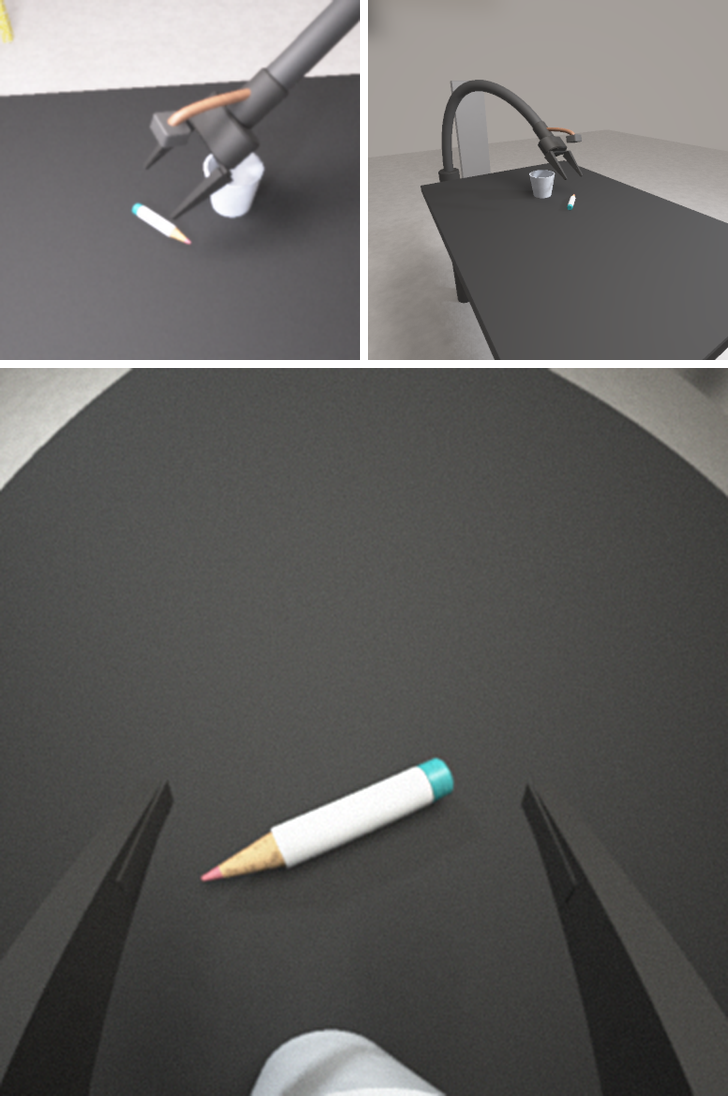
depth from camera for the marker at (341, 820)
[A] 15.5 inches [B] 7.2 inches
B

Camera distance of the spot at pixel (162, 592)?
[A] 31.5 inches [B] 8.4 inches [C] 16.2 inches
B

For this image, determine the depth of the spot at pixel (194, 537).
[A] 12.5 inches [B] 8.8 inches
B

Tell me the distance between the camera and the spot at pixel (575, 673).
[A] 9.8 inches [B] 5.4 inches
A

Estimate the depth separation of the spot at pixel (679, 672) relative to the spot at pixel (200, 475).
[A] 2.3 inches [B] 3.5 inches [C] 5.4 inches [D] 1.5 inches
D

The marker at (341, 820) is how far from the spot at pixel (575, 673)?
[A] 6.6 inches [B] 3.5 inches [C] 1.8 inches
A

Tell me how far into the scene the spot at pixel (416, 846) sits, measured from the camera.
[A] 8.1 inches [B] 16.8 inches
A

